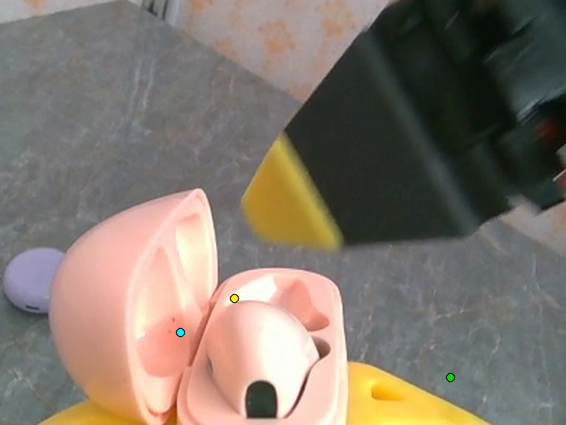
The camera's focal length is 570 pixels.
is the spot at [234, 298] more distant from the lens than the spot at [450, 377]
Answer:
no
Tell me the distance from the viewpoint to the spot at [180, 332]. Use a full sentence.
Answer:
Measured from the camera, the spot at [180, 332] is 7.7 cm away.
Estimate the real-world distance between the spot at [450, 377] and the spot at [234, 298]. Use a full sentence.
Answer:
In the real scene, the spot at [450, 377] and the spot at [234, 298] are separated by 40.1 cm, point to point.
